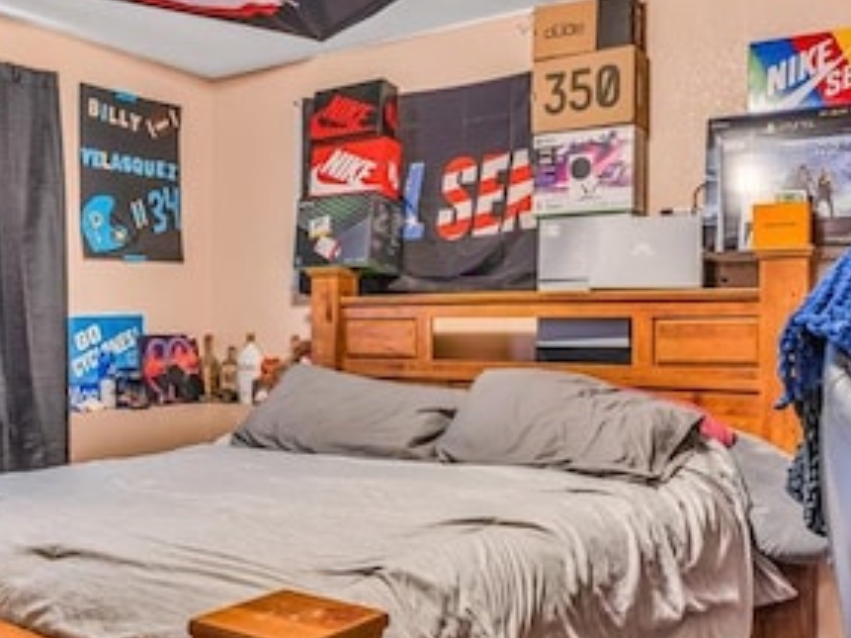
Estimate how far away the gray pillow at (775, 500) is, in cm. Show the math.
Opposite edges: (743, 433), (800, 565)
Actual size: about 37.2 cm
Apparent size = sqrt((800 - 743)^2 + (565 - 433)^2) = 144 px
Focal length: about 940 px
Depth = focal length * actual size / apparent size = 940 * 37.2 / 144 = 242.8 cm
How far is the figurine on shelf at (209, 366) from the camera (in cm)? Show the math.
Opposite edges: (206, 331), (214, 401)
Actual size: about 31.3 cm
Apparent size = sqrt((214 - 206)^2 + (401 - 331)^2) = 70 px
Depth = focal length * actual size / apparent size = 940 * 31.3 / 70 = 420.3 cm
